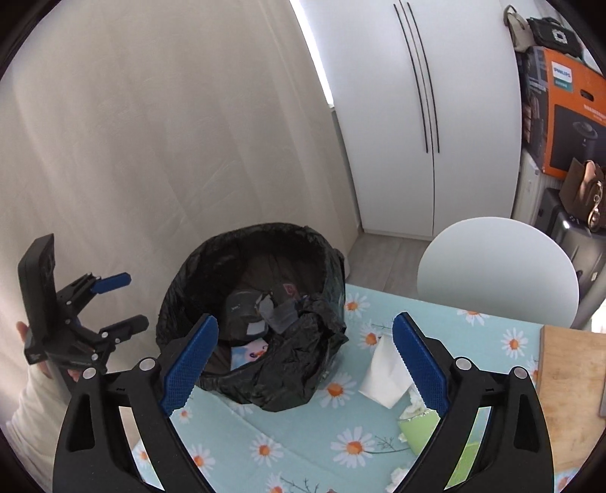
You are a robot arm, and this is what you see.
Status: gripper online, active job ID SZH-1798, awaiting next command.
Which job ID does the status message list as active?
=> SZH-1798
Give me the range from the camera to point (440, 308).
=> 0.336 m
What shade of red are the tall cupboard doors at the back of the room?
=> They're white, not red.
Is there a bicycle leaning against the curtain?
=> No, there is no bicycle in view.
What's the spatial distance between the bin near (212, 266) and the daisy tablecloth near (303, 448)?
=> 0.316 m
Estimate depth: the white tissue near (383, 374).
=> 0.257 m
Give the depth of the bin near (212, 266) relative to the camera.
=> 0.360 m
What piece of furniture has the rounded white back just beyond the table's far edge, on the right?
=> Chair
